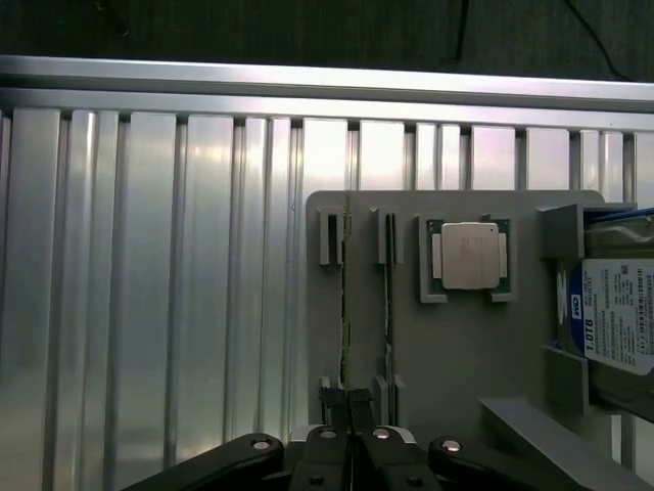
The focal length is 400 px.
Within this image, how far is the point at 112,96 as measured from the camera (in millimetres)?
276

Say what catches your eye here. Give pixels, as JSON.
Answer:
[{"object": "ram", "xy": [347, 297]}]

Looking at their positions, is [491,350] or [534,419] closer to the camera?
[534,419]

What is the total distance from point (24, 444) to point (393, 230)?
282 mm

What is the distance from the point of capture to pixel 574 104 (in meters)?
0.291

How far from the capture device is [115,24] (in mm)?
1087

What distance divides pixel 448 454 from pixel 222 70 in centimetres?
27.3

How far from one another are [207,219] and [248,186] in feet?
0.118

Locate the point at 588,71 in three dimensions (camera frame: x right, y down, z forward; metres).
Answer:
(0.785, -0.537, 1.192)

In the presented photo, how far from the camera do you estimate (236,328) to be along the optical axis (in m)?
0.274

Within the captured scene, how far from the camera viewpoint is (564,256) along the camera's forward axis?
0.819ft

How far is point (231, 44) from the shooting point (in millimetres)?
1133

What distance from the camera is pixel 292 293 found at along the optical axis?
0.277 meters

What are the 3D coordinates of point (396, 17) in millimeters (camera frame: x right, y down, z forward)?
(207, -679, 1167)

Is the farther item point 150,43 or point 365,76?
point 150,43

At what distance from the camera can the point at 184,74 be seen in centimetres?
27.7

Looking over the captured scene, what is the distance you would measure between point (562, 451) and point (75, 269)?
31.0 cm

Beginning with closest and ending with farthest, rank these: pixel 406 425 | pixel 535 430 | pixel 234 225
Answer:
pixel 535 430 → pixel 406 425 → pixel 234 225
